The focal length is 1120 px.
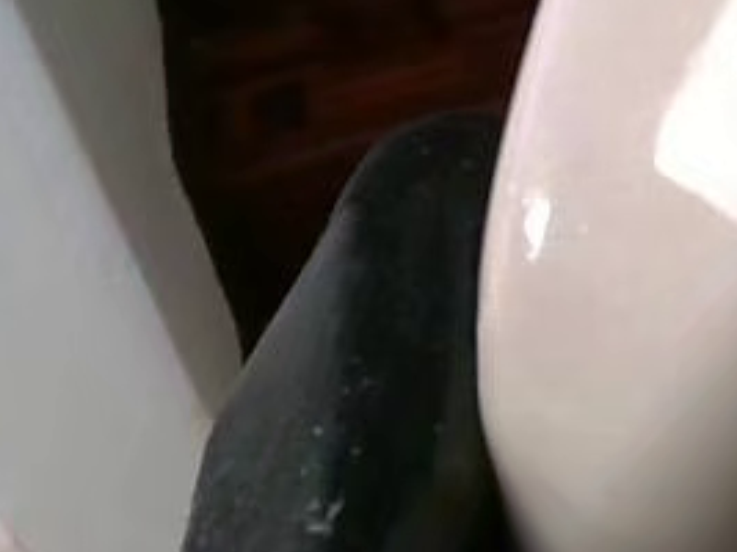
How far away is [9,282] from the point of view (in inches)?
24.18

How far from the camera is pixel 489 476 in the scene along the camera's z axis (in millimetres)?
69

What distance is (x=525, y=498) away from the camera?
2.70 inches

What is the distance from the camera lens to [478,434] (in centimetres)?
6.8

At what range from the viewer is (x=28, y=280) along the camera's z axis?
615mm

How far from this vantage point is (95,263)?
613mm

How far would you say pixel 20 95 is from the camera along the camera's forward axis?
53.9 cm

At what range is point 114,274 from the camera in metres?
0.619

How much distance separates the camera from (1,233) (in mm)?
593
